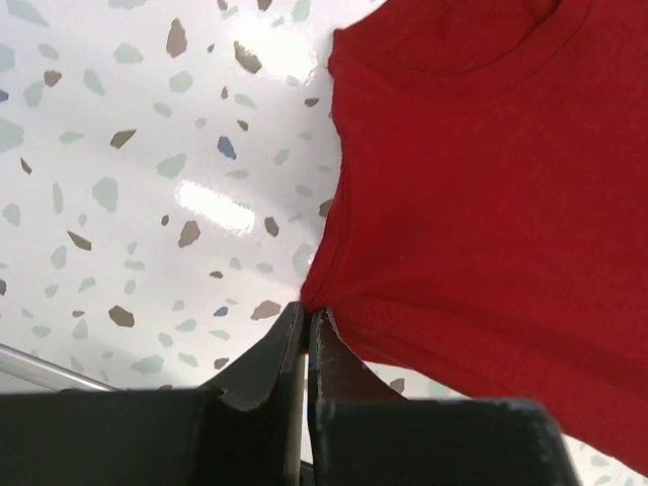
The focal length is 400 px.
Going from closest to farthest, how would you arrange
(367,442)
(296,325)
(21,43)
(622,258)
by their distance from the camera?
1. (367,442)
2. (296,325)
3. (21,43)
4. (622,258)

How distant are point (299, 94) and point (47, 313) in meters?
0.23

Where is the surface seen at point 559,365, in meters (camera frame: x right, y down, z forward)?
(0.160, 0.083, 0.274)

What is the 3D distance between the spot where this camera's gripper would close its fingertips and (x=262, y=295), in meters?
0.13

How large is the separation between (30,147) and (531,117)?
0.31m

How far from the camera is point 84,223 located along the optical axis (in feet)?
0.85

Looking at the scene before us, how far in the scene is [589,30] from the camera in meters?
0.23

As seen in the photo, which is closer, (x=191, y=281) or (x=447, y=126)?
(x=447, y=126)

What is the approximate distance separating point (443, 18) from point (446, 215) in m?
0.12

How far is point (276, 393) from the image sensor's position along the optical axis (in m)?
0.07

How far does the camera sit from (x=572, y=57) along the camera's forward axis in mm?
237

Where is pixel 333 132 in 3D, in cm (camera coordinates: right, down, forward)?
(0.2, -7.2, 25.0)

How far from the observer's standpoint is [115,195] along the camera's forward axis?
0.26 meters

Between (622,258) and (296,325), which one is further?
(622,258)

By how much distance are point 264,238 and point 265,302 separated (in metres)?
0.05

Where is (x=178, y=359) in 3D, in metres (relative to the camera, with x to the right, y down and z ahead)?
(-0.111, 0.083, 0.287)

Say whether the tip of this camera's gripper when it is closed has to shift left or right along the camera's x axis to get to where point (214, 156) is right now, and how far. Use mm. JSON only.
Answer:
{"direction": "left", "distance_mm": 66}

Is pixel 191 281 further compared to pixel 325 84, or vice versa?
pixel 191 281

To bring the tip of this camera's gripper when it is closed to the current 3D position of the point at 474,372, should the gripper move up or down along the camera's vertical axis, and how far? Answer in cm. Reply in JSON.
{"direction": "down", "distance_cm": 6.3}

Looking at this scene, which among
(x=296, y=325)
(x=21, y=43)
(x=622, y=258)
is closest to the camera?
(x=296, y=325)

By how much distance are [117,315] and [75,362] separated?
52 mm

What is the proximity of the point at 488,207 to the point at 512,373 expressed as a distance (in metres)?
0.12

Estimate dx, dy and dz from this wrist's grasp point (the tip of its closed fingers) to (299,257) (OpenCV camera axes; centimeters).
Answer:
(-1.3, -1.7, 12.2)

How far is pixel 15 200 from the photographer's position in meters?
0.25

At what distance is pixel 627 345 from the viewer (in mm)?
276

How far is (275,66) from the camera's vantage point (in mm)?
238

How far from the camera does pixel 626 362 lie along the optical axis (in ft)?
0.91
